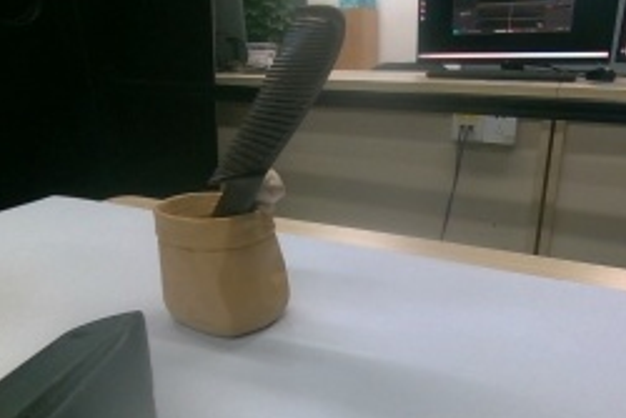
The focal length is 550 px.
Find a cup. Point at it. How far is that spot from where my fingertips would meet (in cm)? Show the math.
Where the fingertips would meet: at (407, 323), depth ≈ 11.2 cm
Cup: at (224, 271), depth ≈ 32.8 cm
Ahead = object depth - fingertip depth = 32.8 - 11.2 = 21.6 cm
Right of the fingertips ≈ -9.4 cm
Down from the fingertips ≈ -1.9 cm
Total distance = sqrt(ahead^2 + right^2 + down^2) = sqrt(21.6^2 + (-9.4)^2 + (-1.9)^2) = 23.6 cm
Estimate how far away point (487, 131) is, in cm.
144.6
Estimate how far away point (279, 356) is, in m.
0.326
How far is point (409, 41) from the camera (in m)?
2.235
